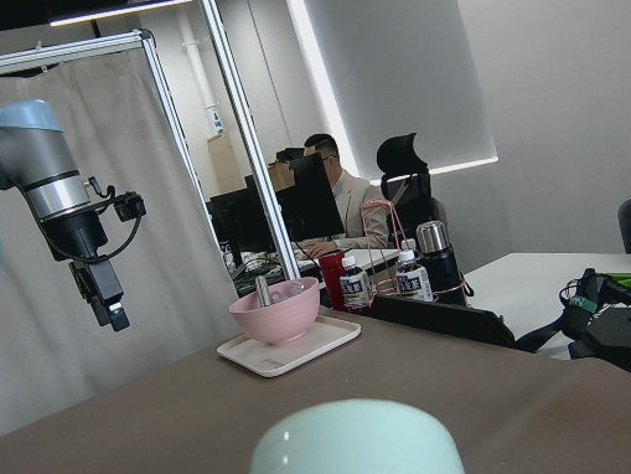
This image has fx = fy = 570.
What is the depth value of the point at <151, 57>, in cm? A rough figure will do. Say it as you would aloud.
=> One hundred eighty-nine centimetres
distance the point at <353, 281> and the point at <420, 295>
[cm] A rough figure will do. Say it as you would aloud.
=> Eighteen centimetres
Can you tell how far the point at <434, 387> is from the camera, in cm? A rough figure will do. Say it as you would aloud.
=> Seventy-eight centimetres
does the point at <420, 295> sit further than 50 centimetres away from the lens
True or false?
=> True
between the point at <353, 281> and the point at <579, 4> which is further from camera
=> The point at <579, 4>
